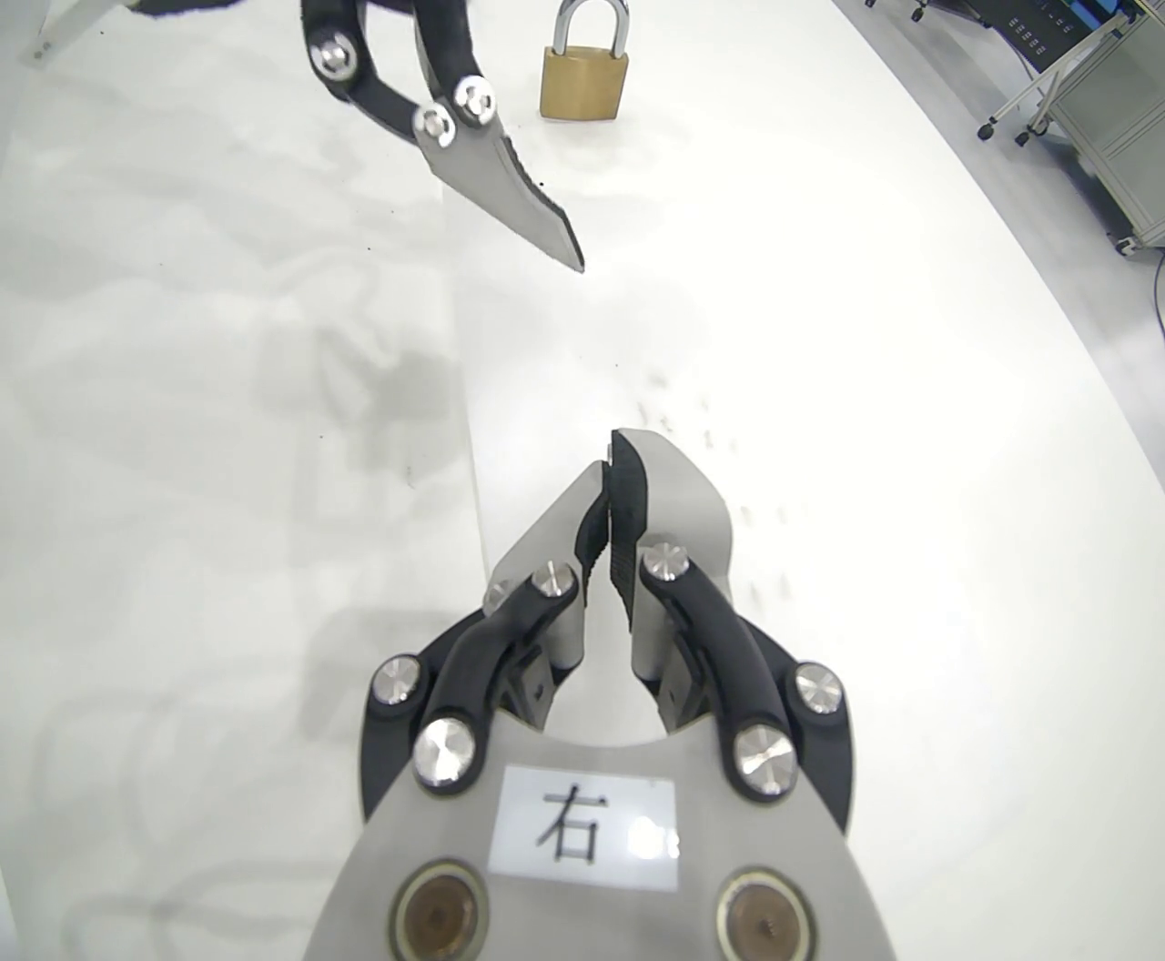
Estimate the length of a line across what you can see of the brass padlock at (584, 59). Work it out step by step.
Physical size ≈ 4.5 cm
Edges: (543, 58), (628, 62)
Apparent size = √((628 - 543)² + (62 - 58)²) = 85 px
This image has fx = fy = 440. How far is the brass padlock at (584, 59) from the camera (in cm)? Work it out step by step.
Depth = focal length · physical size / apparent size = 440 · 4.5 / 85 = 23.3 cm
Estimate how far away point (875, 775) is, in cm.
15.6
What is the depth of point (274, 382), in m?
0.165
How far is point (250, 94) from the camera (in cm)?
21.1
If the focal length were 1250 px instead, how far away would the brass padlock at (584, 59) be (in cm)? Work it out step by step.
Depth = focal length · physical size / apparent size = 1250 · 4.5 / 85 = 66.2 cm
